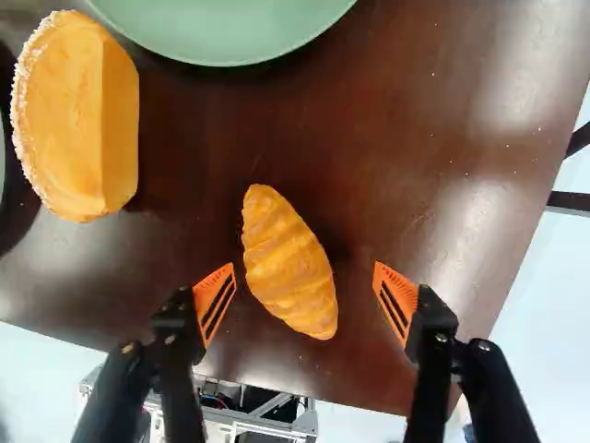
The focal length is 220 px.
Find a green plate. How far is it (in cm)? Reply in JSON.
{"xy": [226, 28], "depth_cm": 16.2}
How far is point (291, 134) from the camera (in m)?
0.183
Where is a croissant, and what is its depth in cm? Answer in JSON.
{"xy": [290, 262], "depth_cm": 15.9}
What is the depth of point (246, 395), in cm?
63.4
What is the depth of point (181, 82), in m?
0.177
